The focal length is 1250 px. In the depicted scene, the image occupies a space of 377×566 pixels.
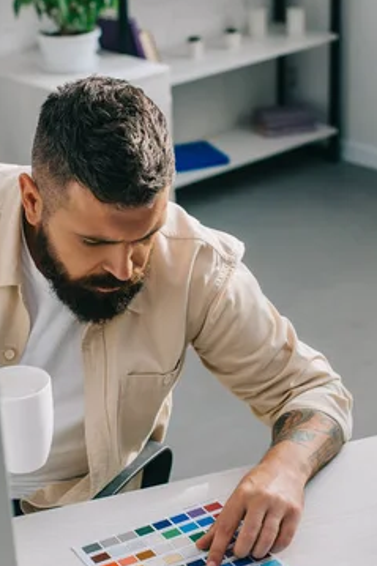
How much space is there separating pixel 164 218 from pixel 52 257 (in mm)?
154

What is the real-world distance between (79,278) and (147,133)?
203 mm

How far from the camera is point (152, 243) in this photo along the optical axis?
62.0 inches

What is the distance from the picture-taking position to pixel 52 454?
5.58ft

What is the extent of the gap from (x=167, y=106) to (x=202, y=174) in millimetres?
583

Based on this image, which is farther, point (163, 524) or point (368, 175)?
point (368, 175)

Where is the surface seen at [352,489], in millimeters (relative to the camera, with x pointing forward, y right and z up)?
(1500, 198, -249)

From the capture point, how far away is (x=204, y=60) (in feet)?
13.9

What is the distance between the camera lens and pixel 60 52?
11.6 ft

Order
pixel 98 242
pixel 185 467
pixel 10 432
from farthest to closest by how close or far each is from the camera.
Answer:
1. pixel 185 467
2. pixel 98 242
3. pixel 10 432

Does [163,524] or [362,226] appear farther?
[362,226]

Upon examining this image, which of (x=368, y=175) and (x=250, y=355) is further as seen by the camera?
(x=368, y=175)

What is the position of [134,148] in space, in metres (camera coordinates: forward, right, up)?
(1.48, -0.06, 0.16)

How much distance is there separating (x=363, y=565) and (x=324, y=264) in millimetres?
2440

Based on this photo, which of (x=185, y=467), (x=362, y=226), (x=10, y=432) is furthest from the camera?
(x=362, y=226)

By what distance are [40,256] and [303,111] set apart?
3133mm

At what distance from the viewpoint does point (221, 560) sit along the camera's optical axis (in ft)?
4.52

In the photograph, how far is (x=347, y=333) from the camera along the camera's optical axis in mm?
3333

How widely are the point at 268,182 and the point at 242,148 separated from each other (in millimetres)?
153

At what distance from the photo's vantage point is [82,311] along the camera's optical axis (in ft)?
5.21

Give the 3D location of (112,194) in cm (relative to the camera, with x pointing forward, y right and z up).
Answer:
(148, -9, 10)

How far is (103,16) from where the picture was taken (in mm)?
3861

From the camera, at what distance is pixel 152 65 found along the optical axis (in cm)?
363
